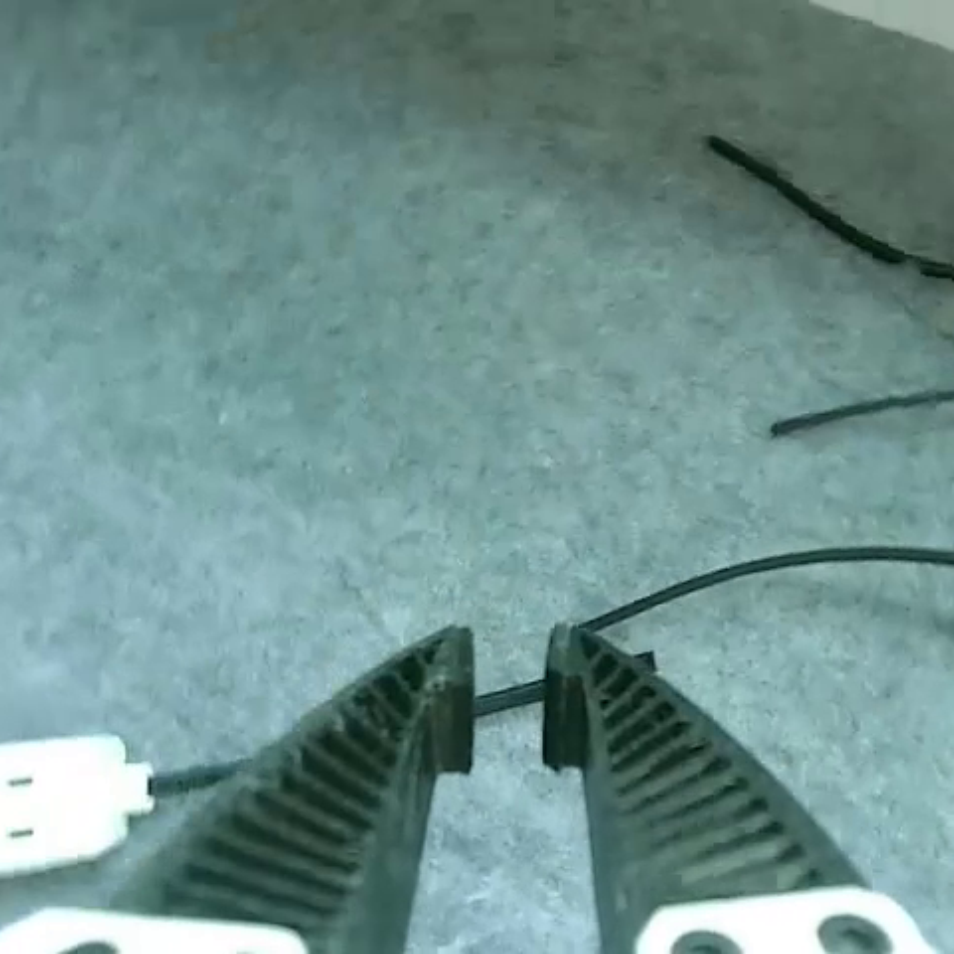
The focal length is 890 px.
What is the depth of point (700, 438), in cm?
26.7
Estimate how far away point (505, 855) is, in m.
0.23
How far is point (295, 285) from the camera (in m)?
0.28
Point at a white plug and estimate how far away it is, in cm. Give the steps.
Position in the image: (20, 805)
Edges: (8, 744), (24, 870)
Span in pixels = sqrt((24 - 8)**2 + (870 - 744)**2) = 127 px
Real span ~ 3.0 cm
Depth = focal length * real span / span in pixels = 890 * 3.0 / 127 = 21.0 cm
